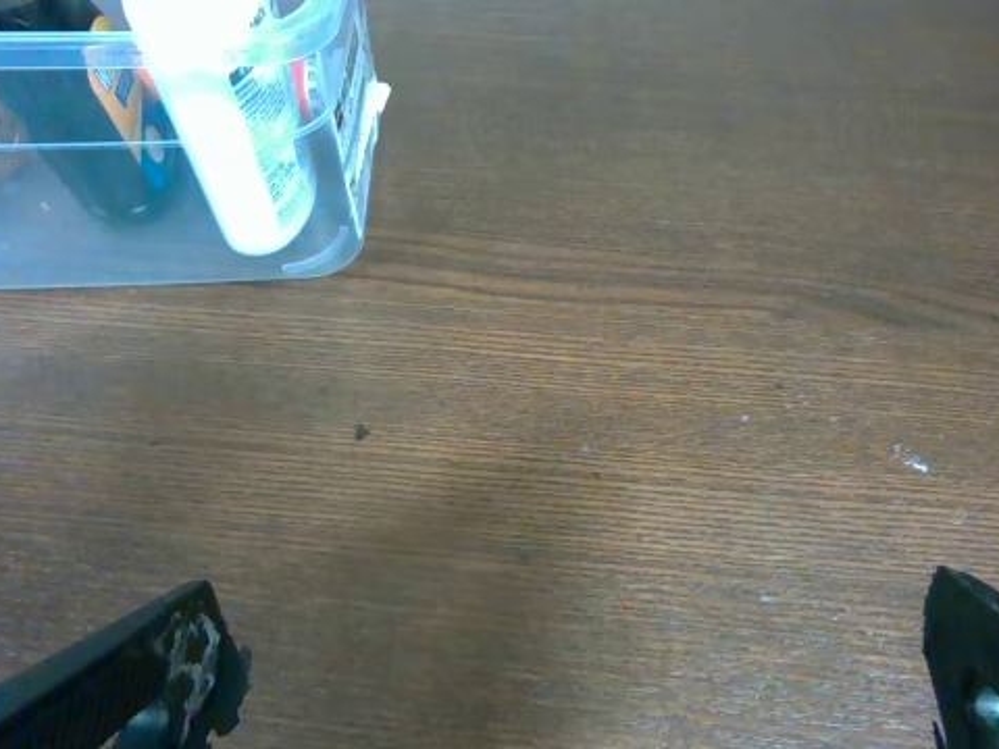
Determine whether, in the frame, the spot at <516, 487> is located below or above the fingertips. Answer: Above.
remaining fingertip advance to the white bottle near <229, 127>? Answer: About 13.2 cm.
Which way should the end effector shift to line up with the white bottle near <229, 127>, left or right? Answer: Left.
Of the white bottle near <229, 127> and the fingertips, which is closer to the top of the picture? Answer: The white bottle near <229, 127>.
